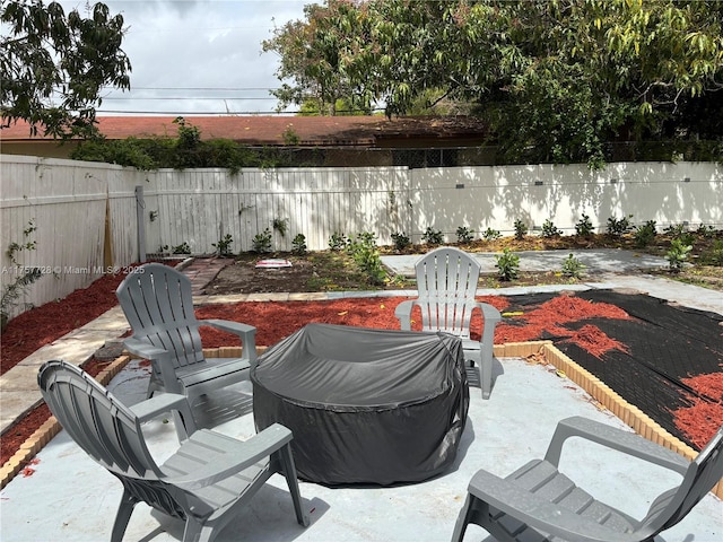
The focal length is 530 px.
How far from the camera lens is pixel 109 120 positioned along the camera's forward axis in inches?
636

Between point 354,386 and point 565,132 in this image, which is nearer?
point 354,386

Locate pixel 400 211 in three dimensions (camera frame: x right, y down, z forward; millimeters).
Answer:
(881, -1340, 11883)

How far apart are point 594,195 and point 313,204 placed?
22.4 feet

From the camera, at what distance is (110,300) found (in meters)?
6.74

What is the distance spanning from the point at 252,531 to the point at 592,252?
31.4 ft

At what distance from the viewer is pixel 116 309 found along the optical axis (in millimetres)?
6312

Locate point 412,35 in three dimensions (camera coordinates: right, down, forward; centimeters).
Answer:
(91, -419, 936)

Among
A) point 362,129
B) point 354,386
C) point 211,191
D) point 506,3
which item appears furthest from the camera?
point 362,129

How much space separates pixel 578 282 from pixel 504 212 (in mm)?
5258

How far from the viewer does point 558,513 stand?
1.72m

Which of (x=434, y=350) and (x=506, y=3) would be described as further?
(x=506, y=3)

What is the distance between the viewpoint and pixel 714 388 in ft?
12.3

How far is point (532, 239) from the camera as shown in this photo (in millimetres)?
12250

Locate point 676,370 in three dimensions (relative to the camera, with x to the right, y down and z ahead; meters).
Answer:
(2.47, 0.78, 4.12)

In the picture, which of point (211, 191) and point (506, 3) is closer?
point (506, 3)

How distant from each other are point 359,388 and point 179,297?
1.91m

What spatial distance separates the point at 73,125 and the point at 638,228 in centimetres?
1244

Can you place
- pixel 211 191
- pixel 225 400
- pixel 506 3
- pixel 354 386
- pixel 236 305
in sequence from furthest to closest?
pixel 211 191, pixel 506 3, pixel 236 305, pixel 225 400, pixel 354 386

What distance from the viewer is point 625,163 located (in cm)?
1275

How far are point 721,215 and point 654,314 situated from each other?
9722mm

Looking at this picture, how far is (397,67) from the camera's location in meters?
9.95

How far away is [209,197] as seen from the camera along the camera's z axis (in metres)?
11.1
